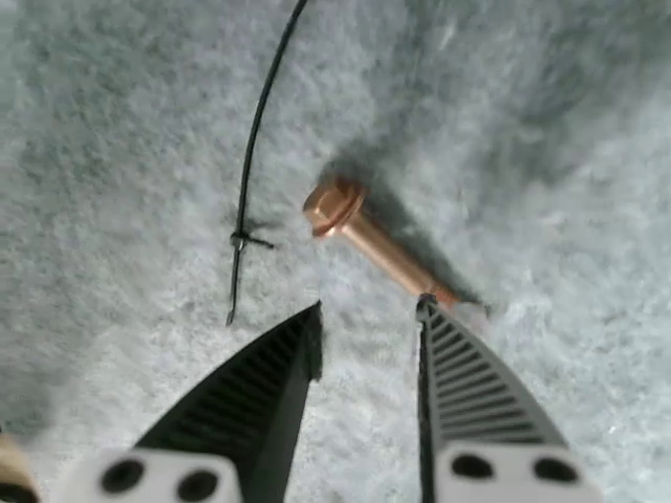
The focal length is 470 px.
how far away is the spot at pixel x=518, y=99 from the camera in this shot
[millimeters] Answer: 124mm
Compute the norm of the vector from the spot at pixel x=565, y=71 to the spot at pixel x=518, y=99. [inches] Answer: 0.5in
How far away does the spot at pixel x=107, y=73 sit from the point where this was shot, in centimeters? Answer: 13.6cm
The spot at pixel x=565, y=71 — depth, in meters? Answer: 0.120m
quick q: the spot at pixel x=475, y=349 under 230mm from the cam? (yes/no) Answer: yes
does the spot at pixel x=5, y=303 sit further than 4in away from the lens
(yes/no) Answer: yes
